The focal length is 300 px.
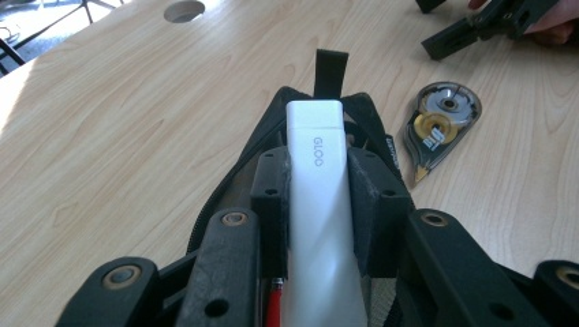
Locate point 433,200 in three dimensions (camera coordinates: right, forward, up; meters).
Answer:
(0.100, 0.205, -0.026)

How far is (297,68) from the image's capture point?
0.938 feet

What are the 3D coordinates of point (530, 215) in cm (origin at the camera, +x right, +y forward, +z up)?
(16.0, 19.6, -3.5)

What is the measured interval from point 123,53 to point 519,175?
1.251ft

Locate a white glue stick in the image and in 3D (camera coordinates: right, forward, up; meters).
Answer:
[317, 190], at (0.009, 0.096, -0.008)

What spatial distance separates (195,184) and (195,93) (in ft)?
0.32

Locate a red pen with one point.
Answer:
(273, 303)

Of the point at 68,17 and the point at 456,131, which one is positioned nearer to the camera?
the point at 456,131

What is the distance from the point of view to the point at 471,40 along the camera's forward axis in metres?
0.25

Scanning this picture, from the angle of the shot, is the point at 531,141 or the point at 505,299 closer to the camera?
the point at 505,299

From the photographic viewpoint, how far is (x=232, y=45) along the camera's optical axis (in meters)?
0.31

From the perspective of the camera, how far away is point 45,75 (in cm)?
30.4

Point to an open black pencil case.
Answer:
(239, 164)

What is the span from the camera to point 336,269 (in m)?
0.09

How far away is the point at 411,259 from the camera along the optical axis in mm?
72

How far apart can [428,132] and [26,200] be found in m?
0.31

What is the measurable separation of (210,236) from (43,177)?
0.24m

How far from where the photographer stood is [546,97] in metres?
0.25

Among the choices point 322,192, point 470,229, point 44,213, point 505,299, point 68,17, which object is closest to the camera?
point 505,299

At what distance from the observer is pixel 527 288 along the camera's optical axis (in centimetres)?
6.1
